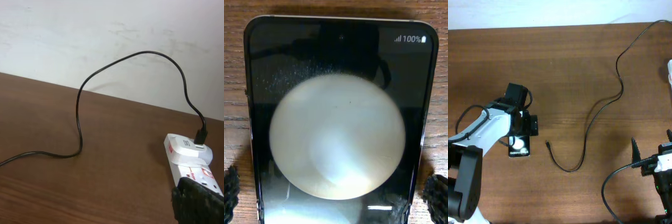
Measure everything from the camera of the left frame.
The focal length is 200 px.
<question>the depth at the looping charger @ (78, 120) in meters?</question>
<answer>The depth is 0.467 m.</answer>
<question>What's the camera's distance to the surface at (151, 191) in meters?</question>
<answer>Close to 0.336 m.</answer>
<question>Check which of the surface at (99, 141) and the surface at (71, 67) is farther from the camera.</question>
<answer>I'd go with the surface at (71, 67).</answer>
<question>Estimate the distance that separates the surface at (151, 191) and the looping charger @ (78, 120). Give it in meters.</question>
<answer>Approximately 0.222 m.</answer>
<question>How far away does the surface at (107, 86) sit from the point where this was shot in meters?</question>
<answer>It's 0.630 m away.</answer>
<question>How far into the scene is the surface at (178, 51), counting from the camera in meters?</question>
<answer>About 0.582 m.</answer>
